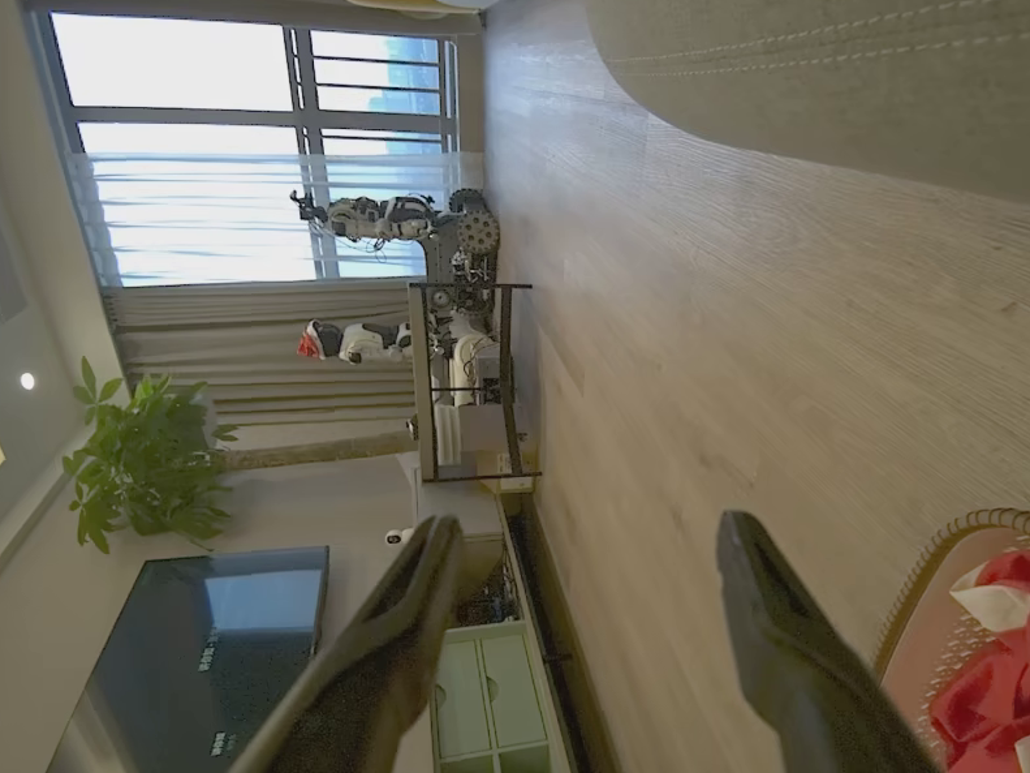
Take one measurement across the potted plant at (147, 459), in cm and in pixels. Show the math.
True size ≈ 81.1 cm
Opposite edges: (144, 535), (152, 376)
Size in pixels = √((152 - 144)² + (535 - 376)²) = 159 px
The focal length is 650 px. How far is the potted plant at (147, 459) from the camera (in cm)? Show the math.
Distance from the camera = focal length × true size / size in pixels = 650 × 81.1 / 159 = 331.5 cm
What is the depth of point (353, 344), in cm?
330.1
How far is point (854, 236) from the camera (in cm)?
69.0
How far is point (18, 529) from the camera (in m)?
3.076
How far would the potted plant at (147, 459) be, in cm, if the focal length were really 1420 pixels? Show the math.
Distance from the camera = focal length × true size / size in pixels = 1420 × 81.1 / 159 = 724.3 cm
